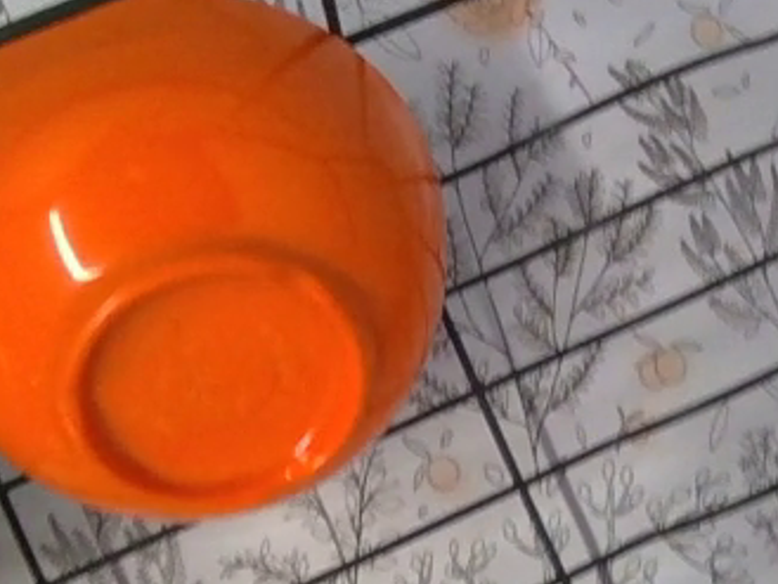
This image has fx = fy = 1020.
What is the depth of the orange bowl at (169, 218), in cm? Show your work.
Physical size ≈ 9.8 cm
Edges: (82, 16), (272, 498)
Size in the image = sqrt((272 - 82)^2 + (498 - 16)^2) = 518 px
Distance = focal length * physical size / size in the image = 1020 * 9.8 / 518 = 19.3 cm
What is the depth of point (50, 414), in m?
0.18
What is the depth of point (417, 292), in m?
0.21
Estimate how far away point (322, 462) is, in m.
0.20
